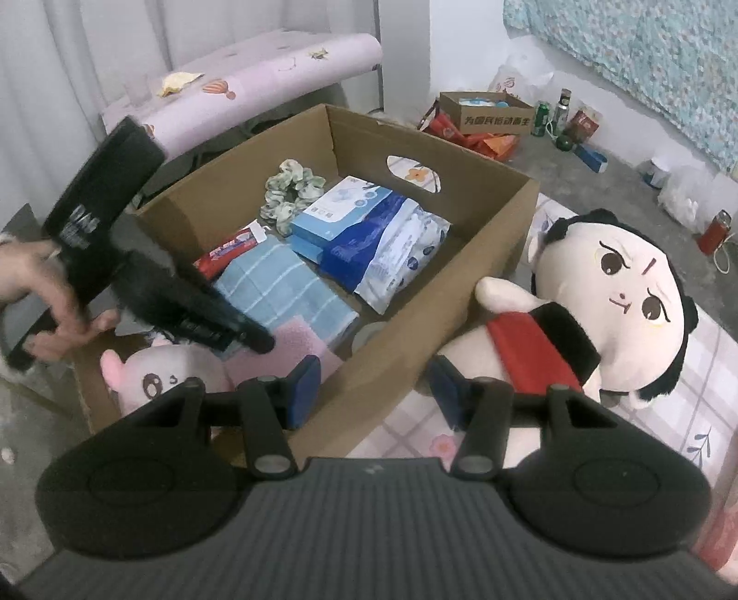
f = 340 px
- What is the distance between the camera and pixel [268, 456], in m?
= 0.060
- Estimate the distance that separates pixel [304, 377] and pixel [173, 470]. Give it in m.
= 0.072
- Compare pixel [173, 470] with pixel [304, 377]: which one is closer to the camera?
= pixel [173, 470]
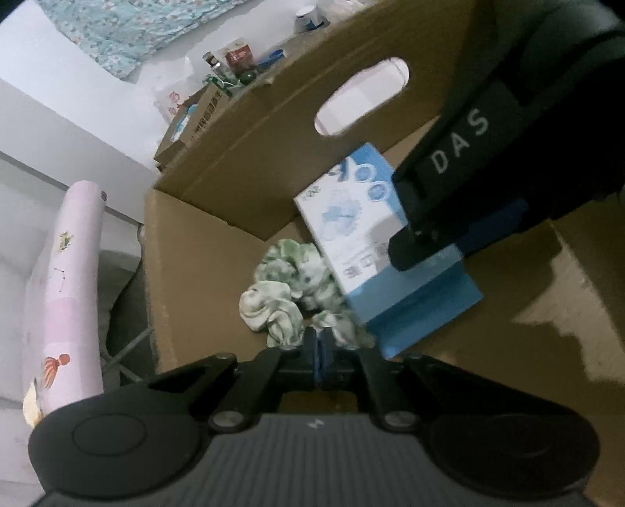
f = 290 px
- What is the distance between the camera and pixel [152, 40], in m?
= 0.904
- Estimate the distance that separates pixel [292, 31] and pixel [97, 156]. Give it in m.
= 1.104
- Compare pixel [97, 156] with pixel [358, 33]: which one is closer to the camera?
= pixel [358, 33]
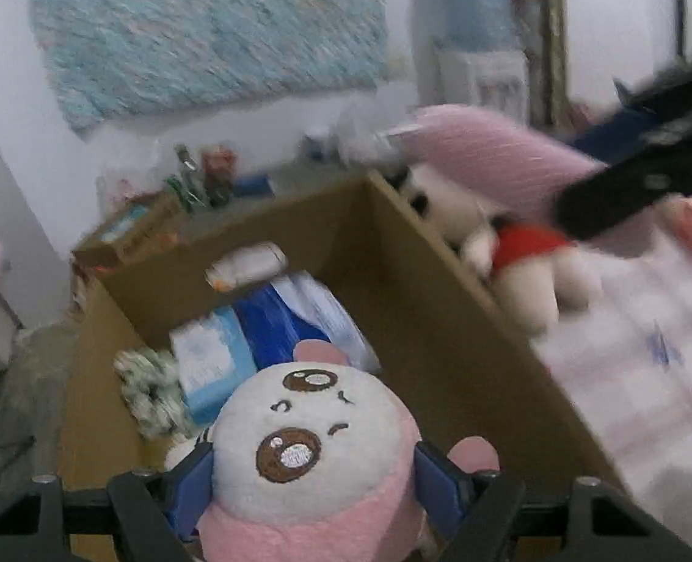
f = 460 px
- What is the distance between the camera and pixel [679, 210], in m?
= 0.440
- Estimate the distance that separates pixel [165, 531] and pixel [629, 46]. Give it in m.
= 2.544
- Compare pixel [179, 341] with pixel [629, 46]: which one is closer to the camera?
= pixel [179, 341]
